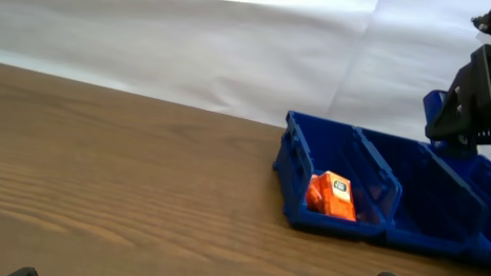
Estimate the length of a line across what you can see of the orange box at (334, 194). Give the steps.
True size: about 4.7 cm
Opposite edges: (329, 214), (339, 176)
Size in pixels = sqrt((339 - 329)^2 + (214 - 176)^2) = 39 px
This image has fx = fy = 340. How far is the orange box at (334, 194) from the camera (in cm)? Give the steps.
Depth = focal length * true size / size in pixels = 340 * 4.7 / 39 = 41.0 cm
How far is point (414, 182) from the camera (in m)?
0.461
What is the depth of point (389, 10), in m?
0.505
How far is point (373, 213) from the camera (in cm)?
37.6
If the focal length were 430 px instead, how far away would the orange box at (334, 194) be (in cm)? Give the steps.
Depth = focal length * true size / size in pixels = 430 * 4.7 / 39 = 51.8 cm
